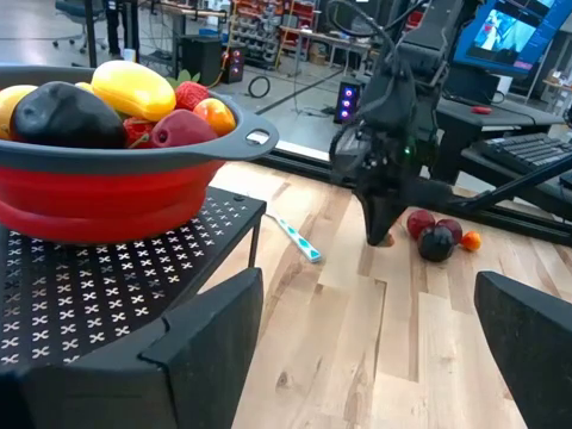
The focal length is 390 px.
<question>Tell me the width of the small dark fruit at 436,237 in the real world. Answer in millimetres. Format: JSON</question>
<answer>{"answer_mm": 43}</answer>
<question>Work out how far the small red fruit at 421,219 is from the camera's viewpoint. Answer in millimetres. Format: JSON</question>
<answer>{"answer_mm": 514}</answer>
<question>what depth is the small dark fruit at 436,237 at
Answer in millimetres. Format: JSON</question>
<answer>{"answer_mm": 474}</answer>
